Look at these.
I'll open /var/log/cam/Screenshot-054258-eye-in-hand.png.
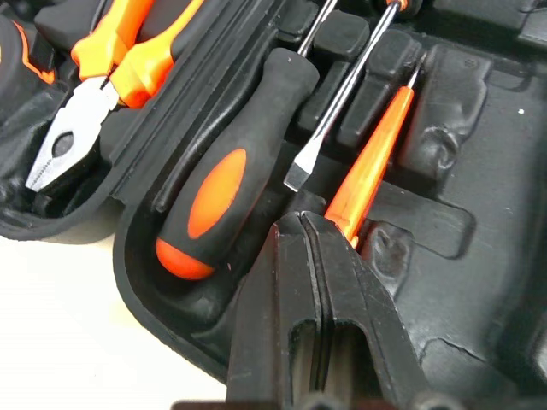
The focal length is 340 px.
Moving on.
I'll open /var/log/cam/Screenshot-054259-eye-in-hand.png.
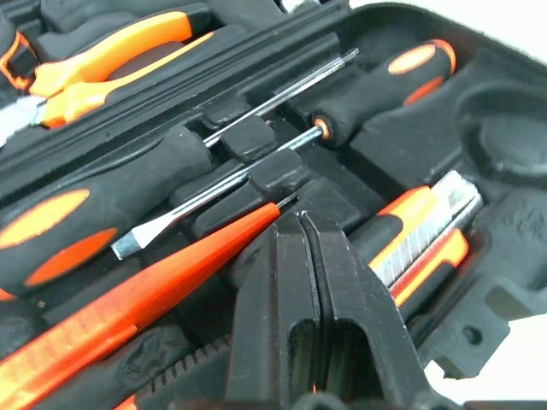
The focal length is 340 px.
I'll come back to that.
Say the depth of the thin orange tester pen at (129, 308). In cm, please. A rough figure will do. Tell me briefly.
It's about 10cm away.
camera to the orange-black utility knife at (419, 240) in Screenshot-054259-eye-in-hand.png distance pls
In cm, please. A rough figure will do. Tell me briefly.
About 11cm from the camera.
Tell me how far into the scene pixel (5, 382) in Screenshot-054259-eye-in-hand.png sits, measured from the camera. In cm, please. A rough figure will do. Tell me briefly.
I'd estimate 9cm.
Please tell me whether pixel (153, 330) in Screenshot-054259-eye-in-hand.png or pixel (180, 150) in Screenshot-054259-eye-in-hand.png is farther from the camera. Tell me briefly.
Pixel (180, 150) in Screenshot-054259-eye-in-hand.png sits farther back.
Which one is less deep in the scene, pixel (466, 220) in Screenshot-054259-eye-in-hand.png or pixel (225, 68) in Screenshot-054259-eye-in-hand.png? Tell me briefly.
Pixel (466, 220) in Screenshot-054259-eye-in-hand.png, I think.
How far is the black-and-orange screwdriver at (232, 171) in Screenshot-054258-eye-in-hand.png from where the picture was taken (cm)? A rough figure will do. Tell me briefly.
The black-and-orange screwdriver at (232, 171) in Screenshot-054258-eye-in-hand.png sits about 11cm away.
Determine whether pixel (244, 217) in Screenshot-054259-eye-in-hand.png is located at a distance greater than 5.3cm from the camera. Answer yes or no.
yes
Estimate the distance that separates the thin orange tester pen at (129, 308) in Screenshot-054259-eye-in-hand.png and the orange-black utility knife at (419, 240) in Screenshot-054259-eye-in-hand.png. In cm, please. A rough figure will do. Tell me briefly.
Roughly 9cm.
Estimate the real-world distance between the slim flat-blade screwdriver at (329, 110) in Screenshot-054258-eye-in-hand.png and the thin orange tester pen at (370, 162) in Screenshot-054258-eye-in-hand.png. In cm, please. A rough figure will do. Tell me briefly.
Straight line: 3cm.
